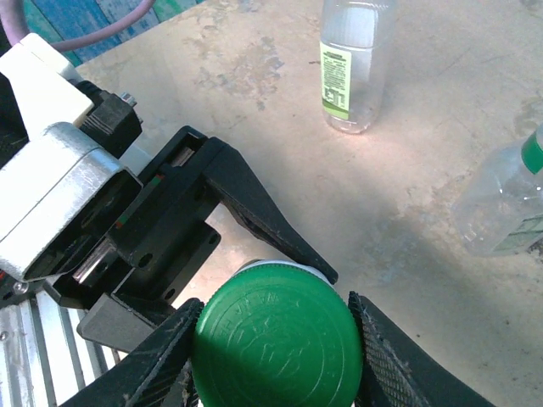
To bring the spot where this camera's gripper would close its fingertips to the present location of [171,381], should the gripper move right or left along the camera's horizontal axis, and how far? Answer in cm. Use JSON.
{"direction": "left", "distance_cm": 2.2}

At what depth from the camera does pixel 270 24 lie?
0.510 metres

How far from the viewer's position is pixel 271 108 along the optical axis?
43.0 cm

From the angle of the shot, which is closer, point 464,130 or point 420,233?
point 420,233

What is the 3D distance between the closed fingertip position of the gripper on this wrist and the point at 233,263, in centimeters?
25.1

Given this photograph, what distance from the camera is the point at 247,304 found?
0.256 ft

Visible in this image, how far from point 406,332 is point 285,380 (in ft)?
0.824

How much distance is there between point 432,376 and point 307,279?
0.108 ft

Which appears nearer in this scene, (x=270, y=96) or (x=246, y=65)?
(x=270, y=96)

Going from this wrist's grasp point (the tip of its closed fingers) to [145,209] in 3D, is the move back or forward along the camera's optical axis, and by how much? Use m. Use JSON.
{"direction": "forward", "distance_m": 0.053}

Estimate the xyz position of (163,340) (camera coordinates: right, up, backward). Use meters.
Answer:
(-0.022, -0.028, -0.068)

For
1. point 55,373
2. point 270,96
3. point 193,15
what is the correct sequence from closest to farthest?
1. point 55,373
2. point 270,96
3. point 193,15

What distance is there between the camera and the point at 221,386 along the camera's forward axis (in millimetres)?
75

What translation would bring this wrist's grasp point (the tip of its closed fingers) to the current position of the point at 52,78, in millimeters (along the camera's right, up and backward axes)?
(-67, 69, -2)

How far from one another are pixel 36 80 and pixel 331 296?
10.4 centimetres

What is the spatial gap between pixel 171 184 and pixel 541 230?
0.273 meters

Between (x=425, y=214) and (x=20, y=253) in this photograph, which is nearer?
(x=20, y=253)

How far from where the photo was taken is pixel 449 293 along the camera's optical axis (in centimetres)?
29.5

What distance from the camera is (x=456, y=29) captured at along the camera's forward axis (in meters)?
0.441

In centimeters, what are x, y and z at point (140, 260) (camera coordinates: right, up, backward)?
(-5.9, -2.7, -15.0)

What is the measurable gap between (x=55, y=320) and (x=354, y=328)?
37.3cm

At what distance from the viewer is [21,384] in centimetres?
31.9

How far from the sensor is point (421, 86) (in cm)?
40.7

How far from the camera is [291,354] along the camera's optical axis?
0.248 ft

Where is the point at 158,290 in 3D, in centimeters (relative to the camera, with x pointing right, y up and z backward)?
(-6.2, -4.8, -18.1)

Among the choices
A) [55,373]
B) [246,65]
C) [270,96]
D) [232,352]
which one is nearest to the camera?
[232,352]

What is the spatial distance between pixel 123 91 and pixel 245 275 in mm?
500
